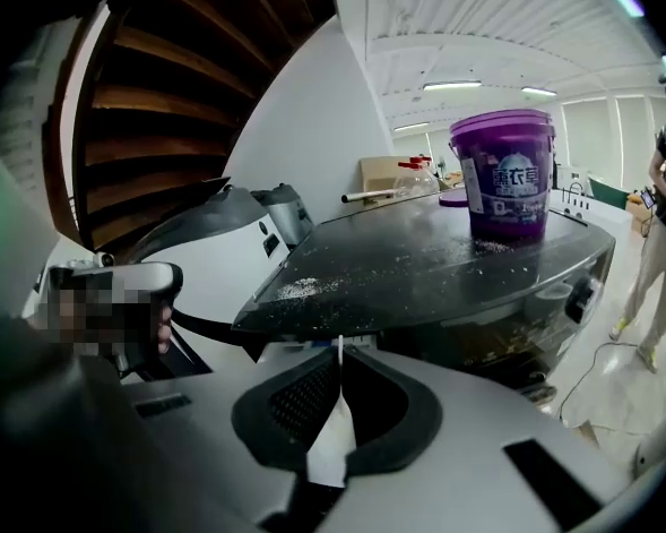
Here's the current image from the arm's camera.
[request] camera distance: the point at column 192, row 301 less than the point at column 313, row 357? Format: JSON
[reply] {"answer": false}
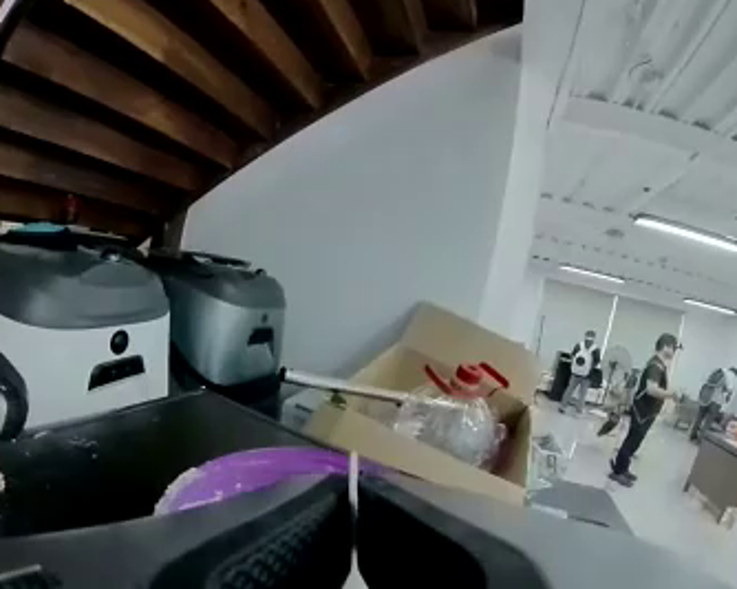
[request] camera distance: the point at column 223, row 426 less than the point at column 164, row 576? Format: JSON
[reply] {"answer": false}
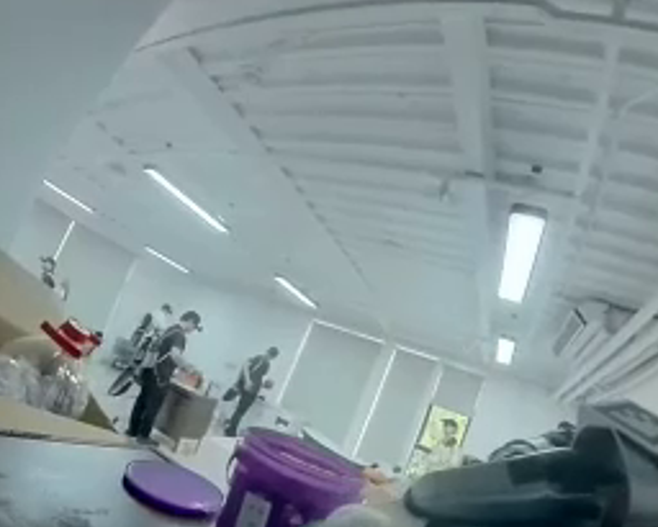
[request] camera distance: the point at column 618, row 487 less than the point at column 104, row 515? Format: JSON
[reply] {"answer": true}
